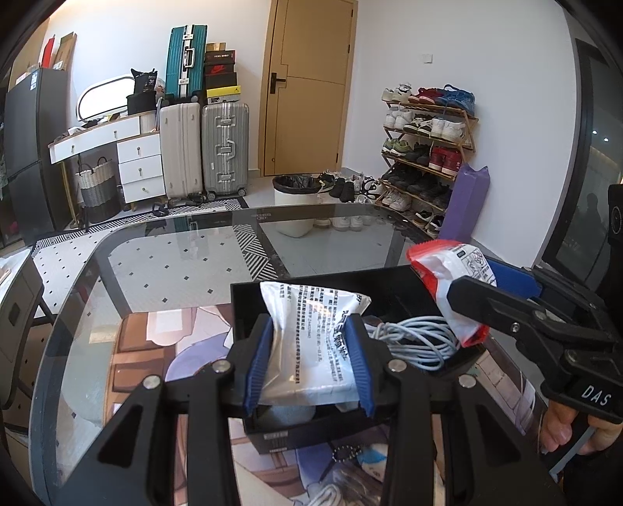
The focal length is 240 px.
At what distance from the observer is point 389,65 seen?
1541 millimetres

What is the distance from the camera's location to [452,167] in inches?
46.69

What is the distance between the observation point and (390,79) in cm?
160.5

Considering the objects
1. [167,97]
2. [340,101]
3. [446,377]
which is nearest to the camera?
[446,377]

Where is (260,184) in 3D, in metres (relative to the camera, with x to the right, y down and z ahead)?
(-0.450, -0.677, 2.073)

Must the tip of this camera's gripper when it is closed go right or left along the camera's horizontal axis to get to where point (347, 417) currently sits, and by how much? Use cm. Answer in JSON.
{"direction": "right", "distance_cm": 2.1}

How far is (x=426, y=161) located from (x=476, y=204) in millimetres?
441

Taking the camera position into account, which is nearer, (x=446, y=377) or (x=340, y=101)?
(x=446, y=377)

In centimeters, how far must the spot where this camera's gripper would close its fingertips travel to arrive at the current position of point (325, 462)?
11.9

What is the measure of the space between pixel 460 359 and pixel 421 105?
1.604 m

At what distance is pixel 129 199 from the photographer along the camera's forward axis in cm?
139.3

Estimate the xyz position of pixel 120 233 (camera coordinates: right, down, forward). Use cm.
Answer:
(-39.6, -5.2, 38.1)

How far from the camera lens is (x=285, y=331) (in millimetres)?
118

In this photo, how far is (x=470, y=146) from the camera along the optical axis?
114.3 cm

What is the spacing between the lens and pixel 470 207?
116.7cm

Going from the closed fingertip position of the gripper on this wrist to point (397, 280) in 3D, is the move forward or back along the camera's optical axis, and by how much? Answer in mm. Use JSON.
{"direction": "forward", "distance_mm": 99}

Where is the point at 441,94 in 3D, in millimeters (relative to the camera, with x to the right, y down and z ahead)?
(831, -1036, 1075)

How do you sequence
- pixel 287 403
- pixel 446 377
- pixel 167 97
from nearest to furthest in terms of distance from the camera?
pixel 287 403 → pixel 446 377 → pixel 167 97

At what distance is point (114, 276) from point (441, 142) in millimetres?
1684

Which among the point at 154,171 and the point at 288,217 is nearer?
the point at 288,217

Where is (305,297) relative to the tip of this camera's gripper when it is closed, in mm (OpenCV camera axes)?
(-2, -13, 3)

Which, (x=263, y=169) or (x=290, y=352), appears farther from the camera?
(x=263, y=169)

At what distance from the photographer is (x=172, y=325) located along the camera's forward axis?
8.83 inches

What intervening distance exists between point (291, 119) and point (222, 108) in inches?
35.20

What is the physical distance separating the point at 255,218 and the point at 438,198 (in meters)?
1.340

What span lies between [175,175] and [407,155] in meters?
1.671

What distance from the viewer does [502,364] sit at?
0.202 meters
